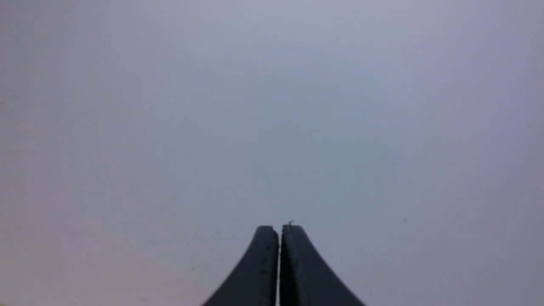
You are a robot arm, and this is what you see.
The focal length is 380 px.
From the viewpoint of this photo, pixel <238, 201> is 60 centimeters away.
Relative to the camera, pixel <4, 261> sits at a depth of 60 centimeters.
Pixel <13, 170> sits 59 centimeters from the camera.
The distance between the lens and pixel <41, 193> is 59 centimeters.
